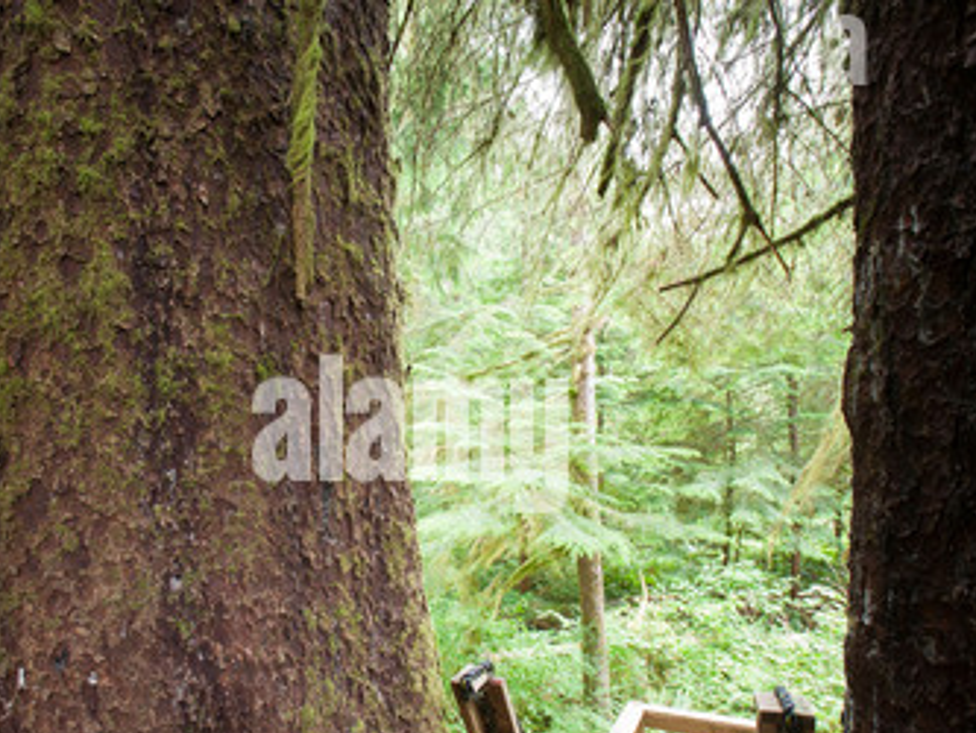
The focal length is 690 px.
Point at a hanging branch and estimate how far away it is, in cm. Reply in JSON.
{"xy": [766, 250], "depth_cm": 316.2}
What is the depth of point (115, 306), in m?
1.494
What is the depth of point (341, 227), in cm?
172.0
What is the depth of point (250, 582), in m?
1.518
